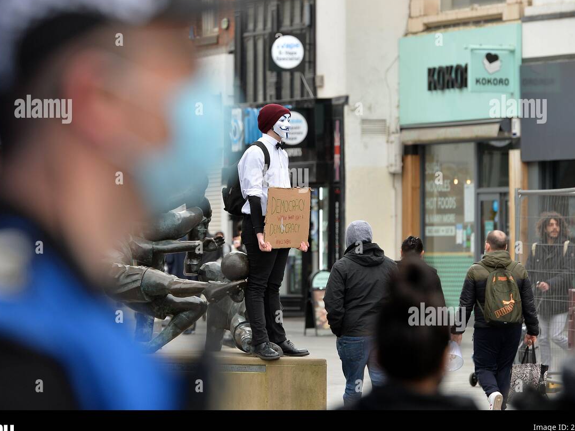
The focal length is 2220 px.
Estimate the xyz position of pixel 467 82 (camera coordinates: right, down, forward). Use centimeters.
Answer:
(321, -237, 3969)

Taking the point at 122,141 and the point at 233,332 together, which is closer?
the point at 122,141

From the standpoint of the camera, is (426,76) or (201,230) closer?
(201,230)

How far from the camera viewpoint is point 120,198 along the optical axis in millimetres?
2927

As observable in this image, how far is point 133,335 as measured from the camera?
3221 mm

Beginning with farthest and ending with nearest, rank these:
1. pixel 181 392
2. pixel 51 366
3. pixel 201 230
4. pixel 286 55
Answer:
pixel 286 55 → pixel 201 230 → pixel 181 392 → pixel 51 366

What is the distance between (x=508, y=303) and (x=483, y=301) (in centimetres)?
40

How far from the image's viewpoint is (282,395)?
13436mm

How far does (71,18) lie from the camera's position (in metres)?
2.86

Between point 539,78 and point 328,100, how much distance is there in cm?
749

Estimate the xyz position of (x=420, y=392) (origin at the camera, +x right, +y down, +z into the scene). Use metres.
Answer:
(0.25, 0.33, 4.16)

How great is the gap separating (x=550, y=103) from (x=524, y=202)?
1391 centimetres

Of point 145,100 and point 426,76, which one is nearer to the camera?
point 145,100

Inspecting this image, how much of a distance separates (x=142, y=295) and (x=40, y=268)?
134 inches

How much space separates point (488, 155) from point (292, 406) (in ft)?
88.0

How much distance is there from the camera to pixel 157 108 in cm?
292

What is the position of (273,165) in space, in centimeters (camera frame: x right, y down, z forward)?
(-9, -31, 1359)

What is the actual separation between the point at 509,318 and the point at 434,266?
22.7 metres

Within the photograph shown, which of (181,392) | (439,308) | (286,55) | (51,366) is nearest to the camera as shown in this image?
(51,366)

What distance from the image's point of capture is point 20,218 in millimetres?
2768

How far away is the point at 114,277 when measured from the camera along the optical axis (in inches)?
143

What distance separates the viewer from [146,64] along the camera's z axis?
9.61ft

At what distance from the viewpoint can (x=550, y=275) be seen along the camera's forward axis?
2228cm
